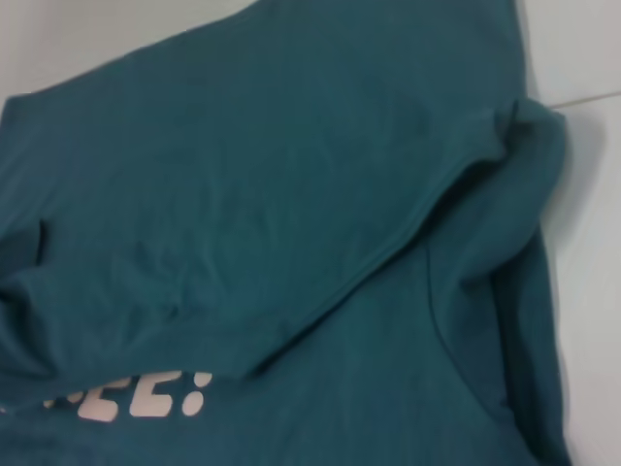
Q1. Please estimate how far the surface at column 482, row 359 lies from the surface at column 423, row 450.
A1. ~0.049 m

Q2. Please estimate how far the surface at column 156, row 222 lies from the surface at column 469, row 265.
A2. ~0.243 m

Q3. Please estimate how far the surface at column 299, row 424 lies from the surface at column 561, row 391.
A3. ~0.123 m

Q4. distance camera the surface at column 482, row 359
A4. ~0.269 m

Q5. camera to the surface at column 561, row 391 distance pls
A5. ~0.249 m

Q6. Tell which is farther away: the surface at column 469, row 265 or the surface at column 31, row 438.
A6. the surface at column 31, row 438

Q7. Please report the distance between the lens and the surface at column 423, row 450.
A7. ~0.256 m

